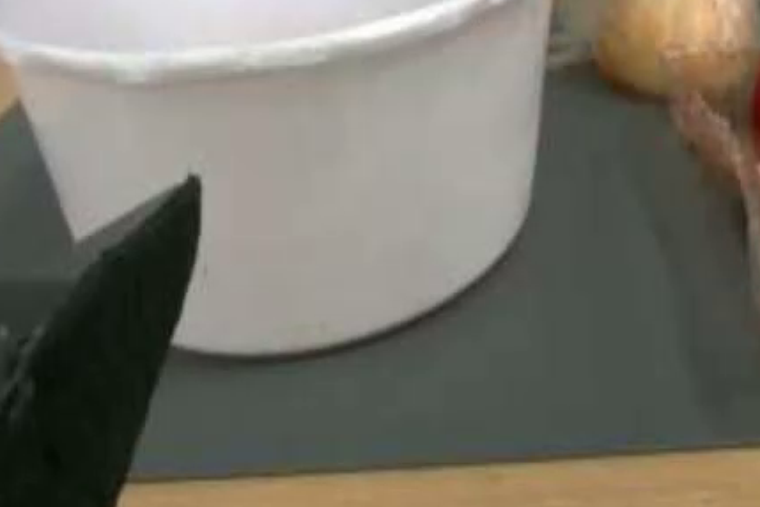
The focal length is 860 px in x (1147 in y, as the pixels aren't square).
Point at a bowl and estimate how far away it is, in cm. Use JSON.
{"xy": [291, 98], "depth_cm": 24.2}
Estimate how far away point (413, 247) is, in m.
0.286
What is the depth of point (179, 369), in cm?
29.2
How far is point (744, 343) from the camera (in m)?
0.285
